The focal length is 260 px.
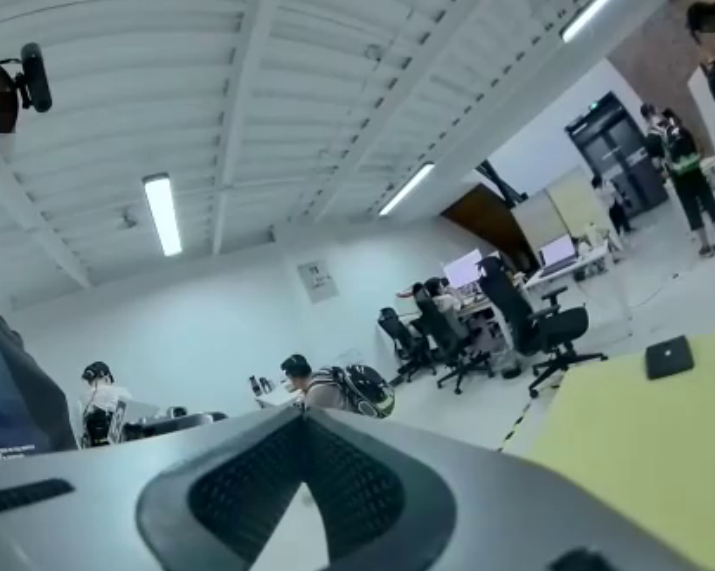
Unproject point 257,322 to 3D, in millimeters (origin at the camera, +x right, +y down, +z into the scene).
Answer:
(-1285, 488, 3189)

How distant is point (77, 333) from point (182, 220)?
1.946 m

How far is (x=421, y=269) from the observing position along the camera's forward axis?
199.16 inches

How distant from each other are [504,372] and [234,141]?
10.443 feet

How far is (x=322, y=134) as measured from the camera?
242.7 cm

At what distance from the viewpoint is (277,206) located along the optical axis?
10.940ft

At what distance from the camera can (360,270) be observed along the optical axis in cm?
428.9

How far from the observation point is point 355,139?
2.754m

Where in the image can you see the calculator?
(670, 357)

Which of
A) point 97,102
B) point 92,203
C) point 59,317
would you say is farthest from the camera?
point 59,317

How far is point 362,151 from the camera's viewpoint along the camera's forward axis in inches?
109.01

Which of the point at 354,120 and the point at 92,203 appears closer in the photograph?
the point at 92,203

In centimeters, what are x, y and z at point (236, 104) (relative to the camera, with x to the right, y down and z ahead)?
(-74.8, -122.0, 141.2)

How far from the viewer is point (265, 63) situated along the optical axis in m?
1.409

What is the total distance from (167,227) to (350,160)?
6.981 feet

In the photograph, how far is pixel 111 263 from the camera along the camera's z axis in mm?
2353

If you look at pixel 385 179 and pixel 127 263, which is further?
pixel 385 179

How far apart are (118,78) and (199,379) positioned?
9.802 feet
